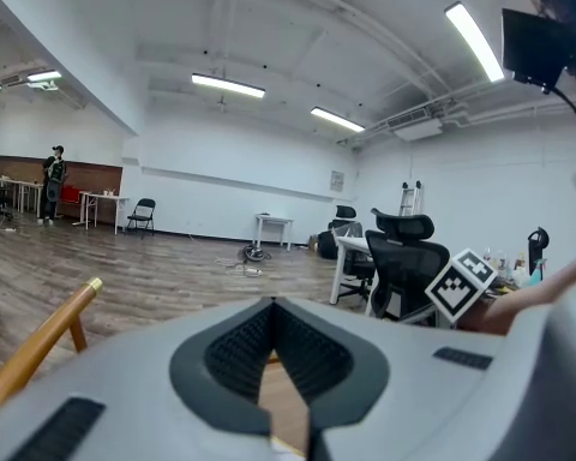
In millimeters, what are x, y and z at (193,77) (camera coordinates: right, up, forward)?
(-1418, 2304, 1970)

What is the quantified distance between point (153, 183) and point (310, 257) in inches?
151.59

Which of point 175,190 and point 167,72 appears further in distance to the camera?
point 175,190

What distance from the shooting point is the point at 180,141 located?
3.30 meters

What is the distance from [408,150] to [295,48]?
327.1 centimetres

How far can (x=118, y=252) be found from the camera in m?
2.04

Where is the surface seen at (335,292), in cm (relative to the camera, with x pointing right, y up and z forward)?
(52.3, -68.6, 195.9)

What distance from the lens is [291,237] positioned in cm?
431.3

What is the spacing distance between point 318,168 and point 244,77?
2882 millimetres

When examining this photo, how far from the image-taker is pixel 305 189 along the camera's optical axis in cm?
465.3

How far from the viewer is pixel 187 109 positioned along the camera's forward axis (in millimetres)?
3192

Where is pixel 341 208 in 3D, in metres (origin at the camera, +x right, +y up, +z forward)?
(0.735, 0.296, 2.434)

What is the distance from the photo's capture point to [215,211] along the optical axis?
3975 mm

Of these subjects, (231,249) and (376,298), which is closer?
(376,298)

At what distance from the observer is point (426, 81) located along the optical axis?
2.06 metres

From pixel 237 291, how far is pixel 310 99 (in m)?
3.76

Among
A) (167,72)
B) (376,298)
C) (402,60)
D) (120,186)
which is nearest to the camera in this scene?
(376,298)

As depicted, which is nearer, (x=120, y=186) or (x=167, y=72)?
(x=167, y=72)

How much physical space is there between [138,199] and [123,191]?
1.350 ft

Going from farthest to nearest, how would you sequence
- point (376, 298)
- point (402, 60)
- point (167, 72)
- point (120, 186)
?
point (120, 186) > point (167, 72) > point (402, 60) > point (376, 298)

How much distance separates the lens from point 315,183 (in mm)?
4723

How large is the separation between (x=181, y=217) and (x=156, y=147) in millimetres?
1699

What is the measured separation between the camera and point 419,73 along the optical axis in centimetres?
197.6
